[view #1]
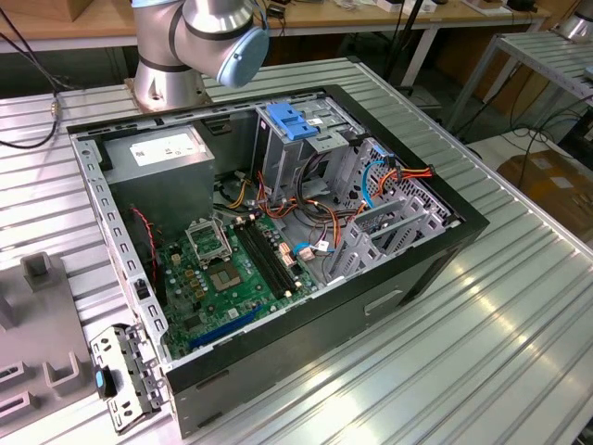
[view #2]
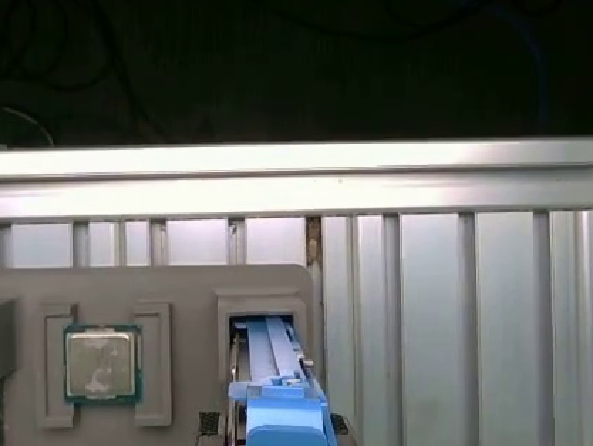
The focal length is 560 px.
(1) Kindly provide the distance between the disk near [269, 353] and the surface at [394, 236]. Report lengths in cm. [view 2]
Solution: 12.3 cm
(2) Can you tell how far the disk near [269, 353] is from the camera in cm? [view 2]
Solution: 19.9 cm
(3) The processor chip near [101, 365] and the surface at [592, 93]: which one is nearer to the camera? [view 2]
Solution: the processor chip near [101, 365]
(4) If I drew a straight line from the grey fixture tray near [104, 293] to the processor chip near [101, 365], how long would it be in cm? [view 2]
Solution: 3.5 cm
